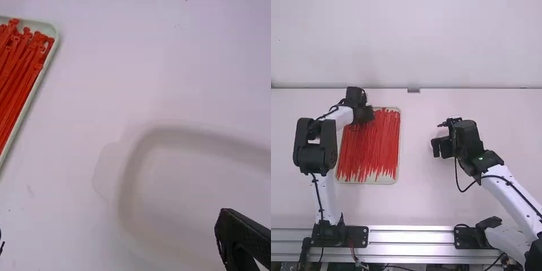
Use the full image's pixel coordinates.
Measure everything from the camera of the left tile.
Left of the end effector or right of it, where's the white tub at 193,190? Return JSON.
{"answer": "right"}

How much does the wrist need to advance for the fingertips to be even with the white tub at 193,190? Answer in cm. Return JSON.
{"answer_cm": 13.4}

